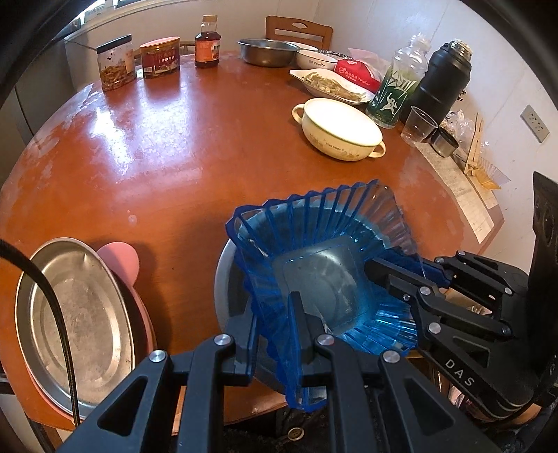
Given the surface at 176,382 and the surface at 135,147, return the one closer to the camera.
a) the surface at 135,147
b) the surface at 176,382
b
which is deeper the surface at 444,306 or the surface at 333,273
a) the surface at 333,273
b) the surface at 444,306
a
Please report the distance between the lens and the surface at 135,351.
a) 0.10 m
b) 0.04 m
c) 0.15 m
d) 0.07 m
a
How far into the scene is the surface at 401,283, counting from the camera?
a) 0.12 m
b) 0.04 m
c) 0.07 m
a
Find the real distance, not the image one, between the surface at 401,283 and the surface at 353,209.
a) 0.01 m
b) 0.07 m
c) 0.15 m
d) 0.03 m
b
